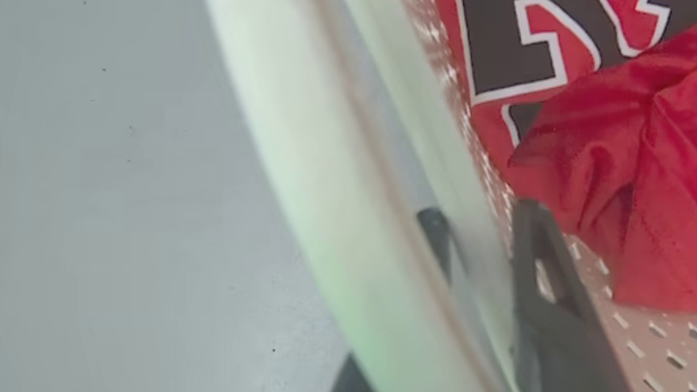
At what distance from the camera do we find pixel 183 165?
51.4 centimetres

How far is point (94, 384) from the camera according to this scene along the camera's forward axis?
55.1 cm

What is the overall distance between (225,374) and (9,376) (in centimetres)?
16.6

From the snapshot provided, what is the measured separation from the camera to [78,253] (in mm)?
536

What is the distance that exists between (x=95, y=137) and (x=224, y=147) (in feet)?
0.309

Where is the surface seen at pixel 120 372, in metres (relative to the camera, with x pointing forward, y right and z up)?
(0.546, -0.170, -0.135)

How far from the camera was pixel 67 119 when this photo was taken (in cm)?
52.3

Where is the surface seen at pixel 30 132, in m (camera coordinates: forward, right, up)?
(0.529, -0.227, 0.047)

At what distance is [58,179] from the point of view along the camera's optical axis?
530mm

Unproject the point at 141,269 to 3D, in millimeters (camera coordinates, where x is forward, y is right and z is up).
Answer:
(530, -151, -54)

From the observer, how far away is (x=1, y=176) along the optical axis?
53.7cm

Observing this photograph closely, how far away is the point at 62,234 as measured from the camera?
0.535 metres

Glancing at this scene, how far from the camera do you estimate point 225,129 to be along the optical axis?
504 millimetres

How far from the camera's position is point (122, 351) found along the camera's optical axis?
0.543m
